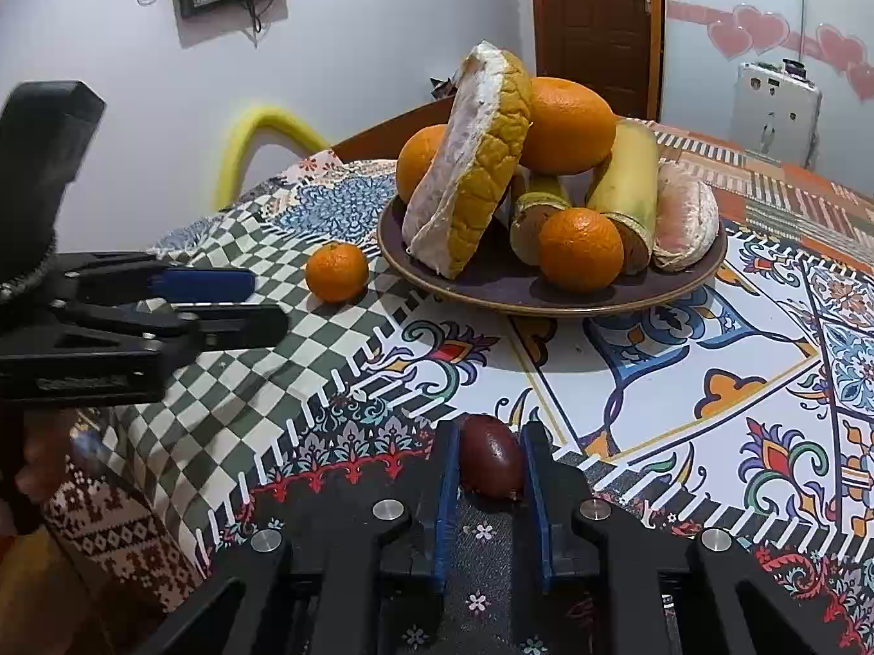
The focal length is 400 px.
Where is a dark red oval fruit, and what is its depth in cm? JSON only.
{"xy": [493, 456], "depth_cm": 11.0}
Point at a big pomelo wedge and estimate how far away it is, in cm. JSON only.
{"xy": [470, 169], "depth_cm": 14.8}
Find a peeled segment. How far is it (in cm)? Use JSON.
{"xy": [686, 214], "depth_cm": 17.2}
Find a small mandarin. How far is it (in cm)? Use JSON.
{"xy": [336, 271], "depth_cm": 18.1}
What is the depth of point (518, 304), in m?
0.149
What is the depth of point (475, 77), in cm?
15.4
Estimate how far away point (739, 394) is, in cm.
13.7
